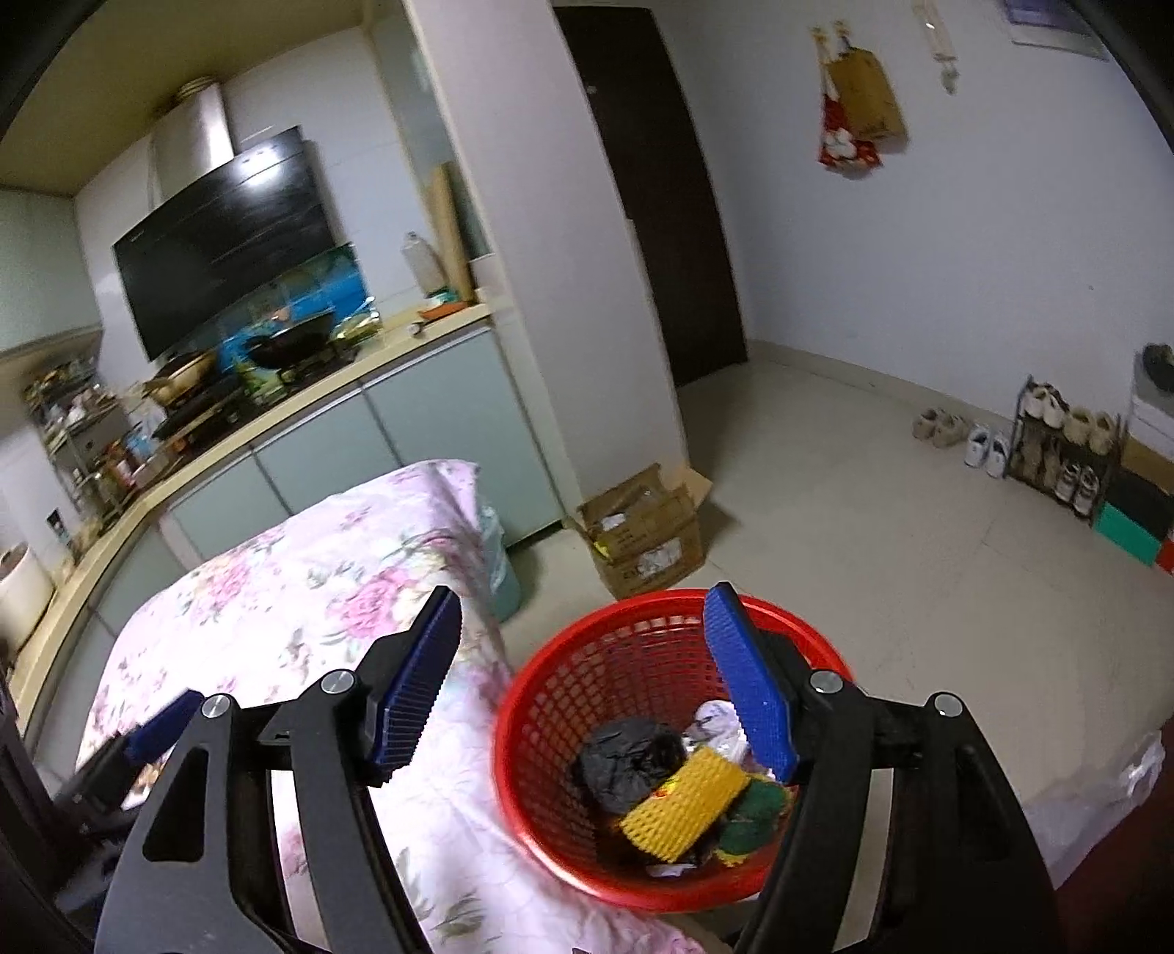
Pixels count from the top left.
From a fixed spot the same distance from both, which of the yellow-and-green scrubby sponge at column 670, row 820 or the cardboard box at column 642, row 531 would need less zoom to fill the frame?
The cardboard box
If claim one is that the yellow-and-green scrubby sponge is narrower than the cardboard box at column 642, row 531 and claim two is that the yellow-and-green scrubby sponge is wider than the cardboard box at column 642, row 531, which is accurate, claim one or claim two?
Claim one
